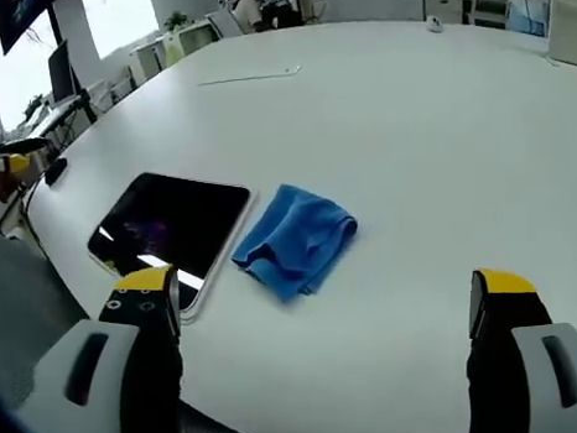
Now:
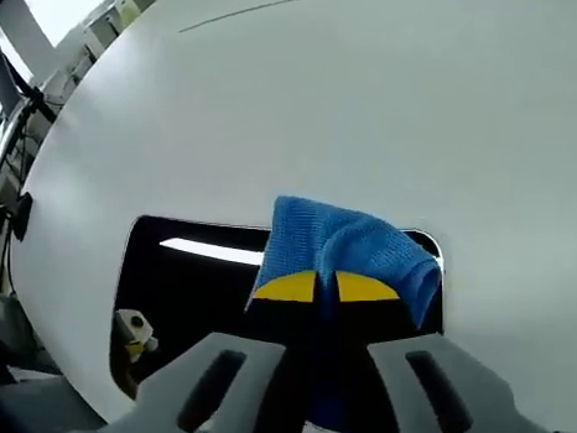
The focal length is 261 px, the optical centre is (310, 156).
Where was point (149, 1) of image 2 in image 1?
[193, 47]
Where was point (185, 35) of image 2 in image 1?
[198, 89]
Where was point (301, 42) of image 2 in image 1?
[251, 107]
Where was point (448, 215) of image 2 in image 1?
[259, 189]
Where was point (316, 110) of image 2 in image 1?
[234, 141]
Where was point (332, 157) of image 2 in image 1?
[227, 161]
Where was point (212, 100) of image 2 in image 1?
[194, 131]
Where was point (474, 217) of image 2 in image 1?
[271, 192]
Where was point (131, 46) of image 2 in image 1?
[164, 87]
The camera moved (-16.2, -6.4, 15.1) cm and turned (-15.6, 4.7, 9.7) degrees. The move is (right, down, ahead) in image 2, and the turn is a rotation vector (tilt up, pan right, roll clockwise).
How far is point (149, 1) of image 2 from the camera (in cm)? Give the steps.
In image 1: (193, 47)
Lens distortion: too large to triangulate
Depth by eye ≈ 275.4 cm
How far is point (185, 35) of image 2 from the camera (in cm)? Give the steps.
In image 1: (198, 89)
Lens distortion: too large to triangulate
Depth by eye ≈ 39.0 cm
